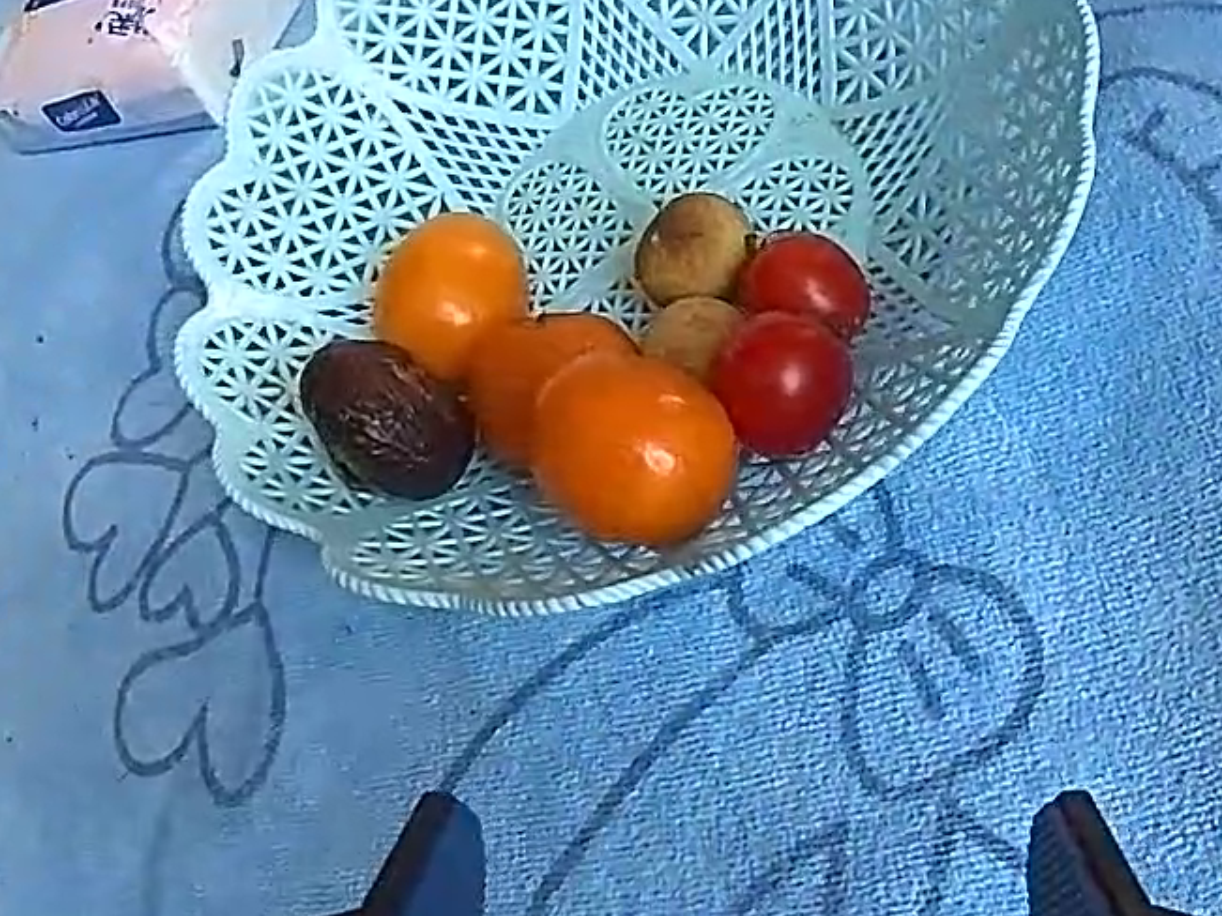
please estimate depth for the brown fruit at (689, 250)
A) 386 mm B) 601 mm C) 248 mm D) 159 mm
C
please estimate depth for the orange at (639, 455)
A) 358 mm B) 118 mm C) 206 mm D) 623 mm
C
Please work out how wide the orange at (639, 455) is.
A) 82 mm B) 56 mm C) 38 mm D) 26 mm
C
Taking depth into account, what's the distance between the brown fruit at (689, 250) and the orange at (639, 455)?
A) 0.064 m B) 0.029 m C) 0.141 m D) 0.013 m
A
